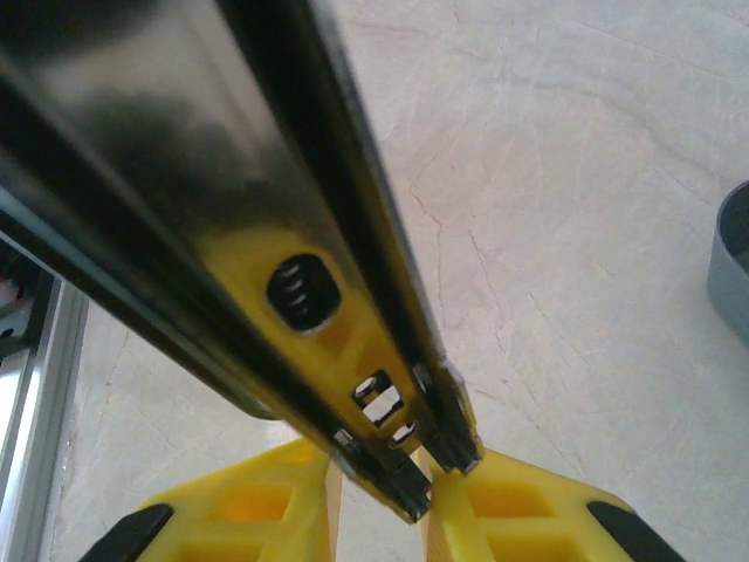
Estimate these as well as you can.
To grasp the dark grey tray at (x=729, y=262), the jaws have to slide right.
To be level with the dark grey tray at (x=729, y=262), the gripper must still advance 0.07 m.
